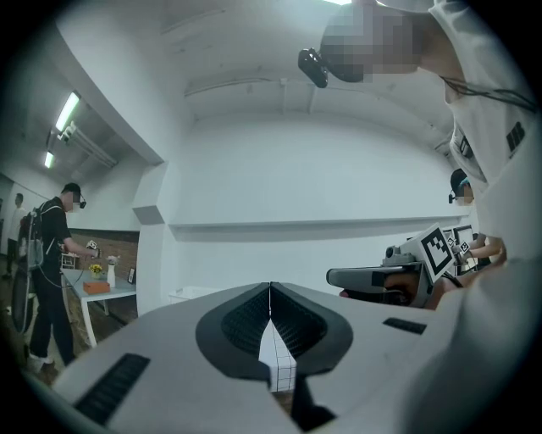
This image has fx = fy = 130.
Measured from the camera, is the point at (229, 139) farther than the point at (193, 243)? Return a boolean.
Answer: True
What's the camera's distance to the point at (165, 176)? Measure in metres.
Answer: 1.102m.
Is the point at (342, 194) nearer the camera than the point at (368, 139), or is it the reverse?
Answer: The point at (342, 194).
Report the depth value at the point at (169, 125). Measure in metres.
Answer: 1.125m.
